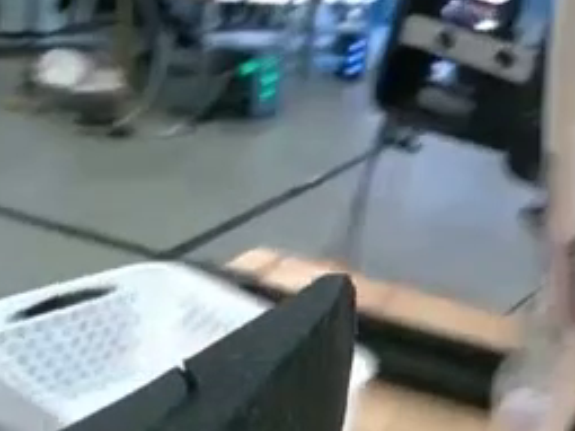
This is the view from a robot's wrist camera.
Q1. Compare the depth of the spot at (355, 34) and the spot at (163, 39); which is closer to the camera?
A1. The spot at (163, 39)

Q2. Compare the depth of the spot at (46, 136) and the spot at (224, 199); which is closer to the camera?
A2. The spot at (224, 199)

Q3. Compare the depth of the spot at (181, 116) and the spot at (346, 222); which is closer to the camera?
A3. The spot at (346, 222)

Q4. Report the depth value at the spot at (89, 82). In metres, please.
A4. ~4.51m

